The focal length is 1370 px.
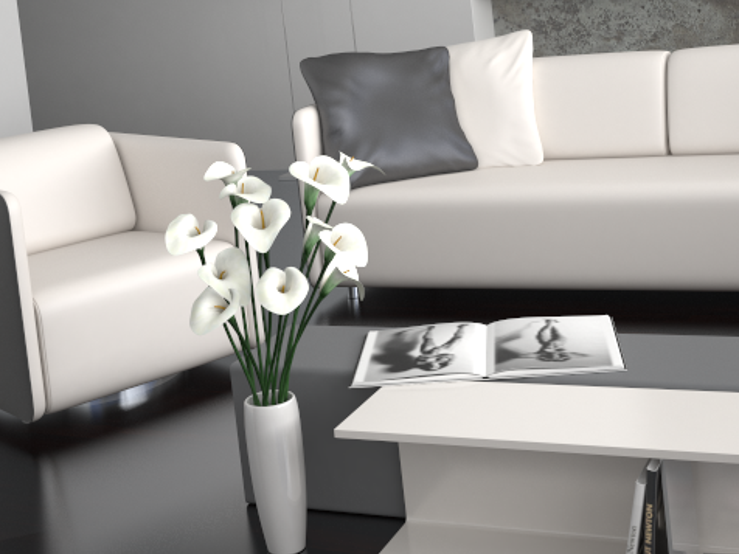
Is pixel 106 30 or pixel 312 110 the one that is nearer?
pixel 312 110

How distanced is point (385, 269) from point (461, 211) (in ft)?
1.12

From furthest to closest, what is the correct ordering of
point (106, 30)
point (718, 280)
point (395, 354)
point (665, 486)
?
point (106, 30) > point (718, 280) > point (395, 354) > point (665, 486)

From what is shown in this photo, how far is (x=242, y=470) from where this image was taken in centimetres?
311

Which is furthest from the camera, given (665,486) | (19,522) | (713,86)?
(713,86)

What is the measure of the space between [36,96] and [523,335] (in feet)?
18.7

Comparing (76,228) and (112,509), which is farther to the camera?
(76,228)

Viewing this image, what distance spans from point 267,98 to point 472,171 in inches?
115

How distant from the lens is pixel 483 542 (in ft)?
9.19

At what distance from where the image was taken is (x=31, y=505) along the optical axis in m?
3.25

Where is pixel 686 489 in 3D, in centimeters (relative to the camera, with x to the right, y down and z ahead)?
(56, 37, 257)

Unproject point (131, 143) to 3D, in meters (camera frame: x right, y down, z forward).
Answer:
(-0.76, -0.42, 4.33)

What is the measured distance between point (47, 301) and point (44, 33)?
15.4 ft

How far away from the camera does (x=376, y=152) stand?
4.58m

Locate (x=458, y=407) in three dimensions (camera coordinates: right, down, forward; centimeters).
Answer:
(17, 24, 266)

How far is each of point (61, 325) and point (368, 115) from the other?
1448 millimetres

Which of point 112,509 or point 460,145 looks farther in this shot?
point 460,145

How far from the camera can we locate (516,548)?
2.76m

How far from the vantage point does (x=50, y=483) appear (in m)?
3.37

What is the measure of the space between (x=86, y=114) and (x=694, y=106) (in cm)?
435

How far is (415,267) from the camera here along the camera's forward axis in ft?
14.7

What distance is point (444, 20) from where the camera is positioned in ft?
22.4

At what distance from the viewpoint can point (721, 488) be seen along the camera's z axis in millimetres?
2646
